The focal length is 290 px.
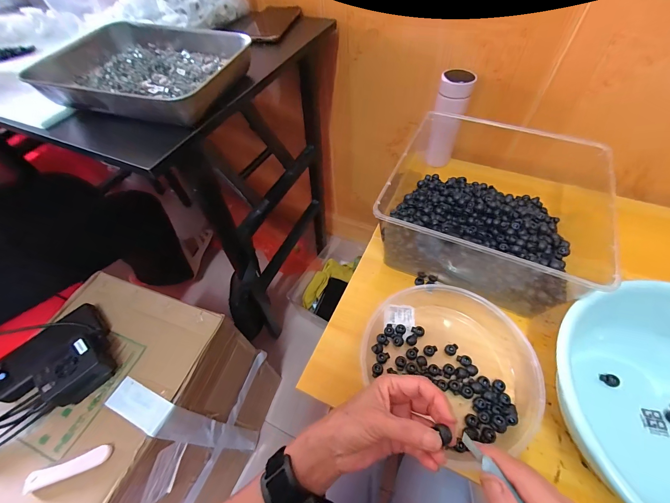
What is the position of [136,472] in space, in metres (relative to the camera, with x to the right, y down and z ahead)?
(-0.268, 0.299, 0.394)

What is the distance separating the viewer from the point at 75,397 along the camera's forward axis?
1.379 feet

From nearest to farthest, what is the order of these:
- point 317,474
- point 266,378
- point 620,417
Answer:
1. point 317,474
2. point 620,417
3. point 266,378

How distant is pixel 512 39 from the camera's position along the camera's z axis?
0.507 meters

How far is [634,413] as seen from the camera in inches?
14.75

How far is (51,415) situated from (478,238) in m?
0.713

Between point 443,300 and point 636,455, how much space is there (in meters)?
0.284

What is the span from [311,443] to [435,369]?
0.699 ft

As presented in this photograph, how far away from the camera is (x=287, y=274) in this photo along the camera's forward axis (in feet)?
3.624

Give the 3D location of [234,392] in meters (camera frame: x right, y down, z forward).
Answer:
(-0.214, 0.301, 0.620)

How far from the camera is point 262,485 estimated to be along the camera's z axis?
26.4 centimetres

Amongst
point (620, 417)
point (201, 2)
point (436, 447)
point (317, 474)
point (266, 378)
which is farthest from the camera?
point (266, 378)

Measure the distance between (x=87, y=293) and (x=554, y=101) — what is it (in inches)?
37.06

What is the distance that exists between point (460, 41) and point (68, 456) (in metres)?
0.906

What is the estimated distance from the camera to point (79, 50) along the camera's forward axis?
17.62 inches

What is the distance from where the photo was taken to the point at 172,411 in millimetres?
425

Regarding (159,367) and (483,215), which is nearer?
(159,367)

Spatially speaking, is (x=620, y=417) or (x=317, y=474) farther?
(x=620, y=417)

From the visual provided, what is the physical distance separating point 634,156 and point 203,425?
0.954 m

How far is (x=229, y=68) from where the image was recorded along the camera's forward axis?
39.8 centimetres

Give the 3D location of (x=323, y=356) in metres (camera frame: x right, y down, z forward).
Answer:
(-0.018, 0.160, 0.443)

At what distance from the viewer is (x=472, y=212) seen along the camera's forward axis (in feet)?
1.757
